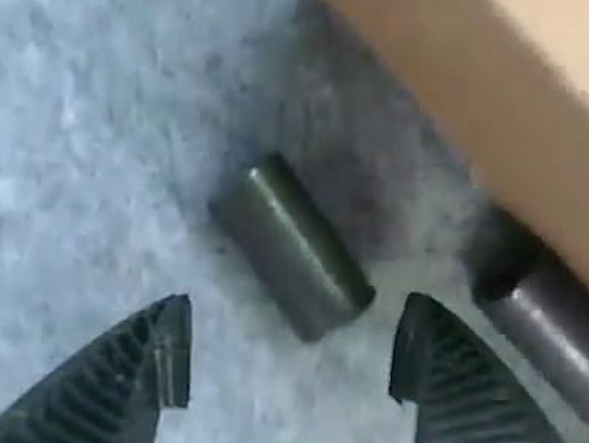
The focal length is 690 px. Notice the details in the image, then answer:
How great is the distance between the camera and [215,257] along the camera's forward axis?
143 mm

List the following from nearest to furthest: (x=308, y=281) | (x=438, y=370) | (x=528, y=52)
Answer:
1. (x=528, y=52)
2. (x=438, y=370)
3. (x=308, y=281)

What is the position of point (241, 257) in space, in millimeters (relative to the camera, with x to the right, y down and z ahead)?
(-11, 7, 143)

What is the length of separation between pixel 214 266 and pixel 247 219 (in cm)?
1.8

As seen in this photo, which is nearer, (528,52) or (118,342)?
(528,52)

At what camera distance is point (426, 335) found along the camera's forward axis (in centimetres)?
11.5

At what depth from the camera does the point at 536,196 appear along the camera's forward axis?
0.389 feet

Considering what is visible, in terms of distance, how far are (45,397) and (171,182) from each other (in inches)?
2.19

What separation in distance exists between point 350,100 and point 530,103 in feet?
0.175

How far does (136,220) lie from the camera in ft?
0.465

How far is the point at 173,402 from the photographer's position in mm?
117

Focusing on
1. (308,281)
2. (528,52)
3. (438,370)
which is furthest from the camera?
(308,281)

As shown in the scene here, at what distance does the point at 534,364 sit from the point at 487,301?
0.051 ft

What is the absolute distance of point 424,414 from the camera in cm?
9.7

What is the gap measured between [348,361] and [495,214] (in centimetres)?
4.3

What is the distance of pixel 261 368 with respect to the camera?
0.145 m

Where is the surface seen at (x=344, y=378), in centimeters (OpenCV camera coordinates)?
(1.0, 3.3, 14.6)

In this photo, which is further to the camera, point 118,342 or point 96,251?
point 96,251

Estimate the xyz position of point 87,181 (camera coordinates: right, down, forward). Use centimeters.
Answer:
(-4.2, -0.8, 14.1)

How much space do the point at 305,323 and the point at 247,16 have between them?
63 millimetres

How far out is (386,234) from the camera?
0.471 ft

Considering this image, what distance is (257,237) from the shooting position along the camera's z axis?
13.1cm

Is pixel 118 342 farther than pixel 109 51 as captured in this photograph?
No
